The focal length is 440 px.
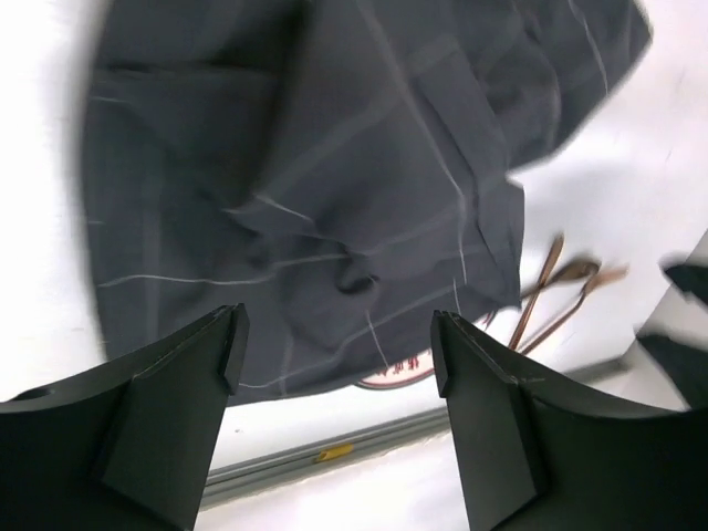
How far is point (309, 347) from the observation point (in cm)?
32.0

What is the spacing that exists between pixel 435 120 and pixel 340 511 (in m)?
0.49

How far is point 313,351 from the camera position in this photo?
0.33 metres

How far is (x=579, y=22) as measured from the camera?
317mm

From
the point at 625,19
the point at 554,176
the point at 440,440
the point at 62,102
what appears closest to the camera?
the point at 62,102

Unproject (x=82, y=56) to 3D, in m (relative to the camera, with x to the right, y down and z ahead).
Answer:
(-0.123, -0.096, 0.195)

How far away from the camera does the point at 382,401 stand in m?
0.46

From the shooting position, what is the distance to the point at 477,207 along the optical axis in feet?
0.95

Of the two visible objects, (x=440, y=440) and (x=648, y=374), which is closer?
(x=440, y=440)

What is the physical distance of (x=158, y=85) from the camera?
8.30 inches

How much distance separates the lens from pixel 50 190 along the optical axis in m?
0.22

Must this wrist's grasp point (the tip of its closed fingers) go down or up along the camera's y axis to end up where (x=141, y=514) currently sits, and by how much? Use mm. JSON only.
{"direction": "down", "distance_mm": 33}

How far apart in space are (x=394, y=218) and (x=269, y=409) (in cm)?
22.0

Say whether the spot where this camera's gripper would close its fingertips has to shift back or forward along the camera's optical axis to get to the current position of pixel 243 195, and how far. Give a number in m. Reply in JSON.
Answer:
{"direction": "forward", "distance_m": 0.076}

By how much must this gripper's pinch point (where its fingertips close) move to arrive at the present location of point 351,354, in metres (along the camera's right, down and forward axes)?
(0.004, 0.053, 0.205)

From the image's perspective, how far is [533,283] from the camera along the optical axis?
48.7 cm

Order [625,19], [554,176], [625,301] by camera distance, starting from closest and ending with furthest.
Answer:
[625,19] < [554,176] < [625,301]

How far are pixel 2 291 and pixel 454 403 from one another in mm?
241

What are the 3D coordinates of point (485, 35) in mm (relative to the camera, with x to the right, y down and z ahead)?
(82, -146, 269)

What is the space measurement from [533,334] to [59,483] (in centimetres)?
56.3

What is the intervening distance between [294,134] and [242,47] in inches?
2.01

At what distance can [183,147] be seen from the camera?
23.2 centimetres

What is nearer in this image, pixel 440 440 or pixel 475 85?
pixel 475 85

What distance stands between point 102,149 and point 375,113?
138 millimetres

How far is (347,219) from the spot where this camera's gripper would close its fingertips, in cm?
11.4

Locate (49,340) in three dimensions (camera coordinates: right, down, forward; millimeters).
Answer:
(-181, 42, 255)

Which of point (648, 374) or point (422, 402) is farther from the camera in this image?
point (648, 374)
